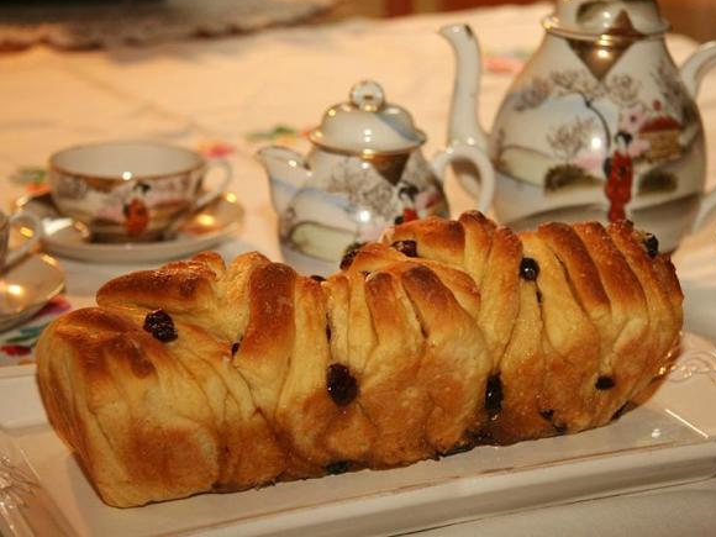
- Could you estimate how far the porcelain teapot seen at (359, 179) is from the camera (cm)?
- Roughly 104.7cm from the viewpoint.
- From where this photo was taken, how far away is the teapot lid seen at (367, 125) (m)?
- 1.051m or so.
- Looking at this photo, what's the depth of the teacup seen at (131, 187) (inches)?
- Approximately 44.0in.
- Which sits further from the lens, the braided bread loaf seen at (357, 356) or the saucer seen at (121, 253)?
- Farther: the saucer
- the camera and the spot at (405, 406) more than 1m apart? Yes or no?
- no
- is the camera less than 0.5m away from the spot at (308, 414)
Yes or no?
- no
